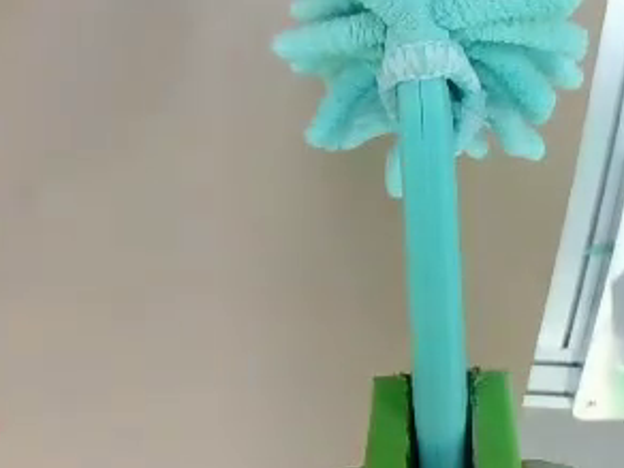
What distance is point x=351, y=95 from the camera at?
14.4 cm.
Can you estimate how far point x=422, y=387 is from point x=595, y=110?
46.8 cm.
What's the range from the camera to point x=422, y=387?
13.1 cm.
Range to point x=110, y=353?
46.2 cm.
Camera distance of point x=501, y=246?
43.5 cm.
Roughly how far is point x=73, y=449 from point x=351, y=95 in the actual scene?
42.0 cm.
